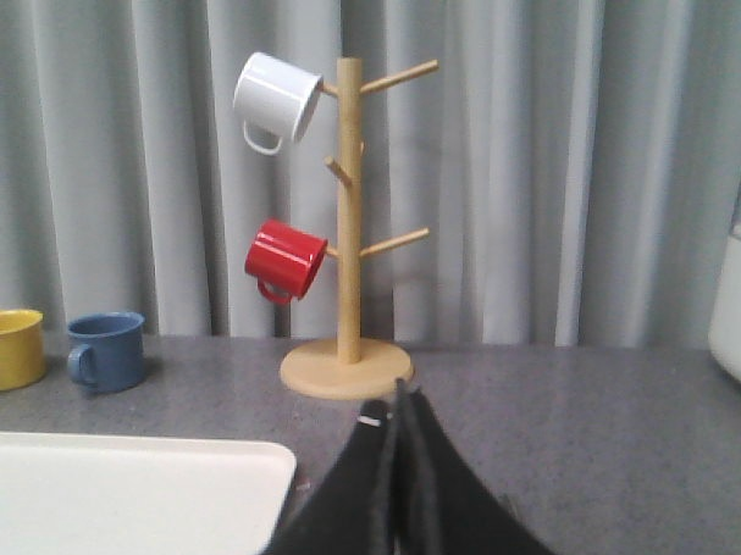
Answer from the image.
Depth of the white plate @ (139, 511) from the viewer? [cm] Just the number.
44.2

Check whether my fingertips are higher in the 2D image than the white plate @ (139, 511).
yes

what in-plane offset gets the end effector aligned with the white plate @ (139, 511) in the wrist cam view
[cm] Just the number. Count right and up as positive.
[-18.5, -24.3]

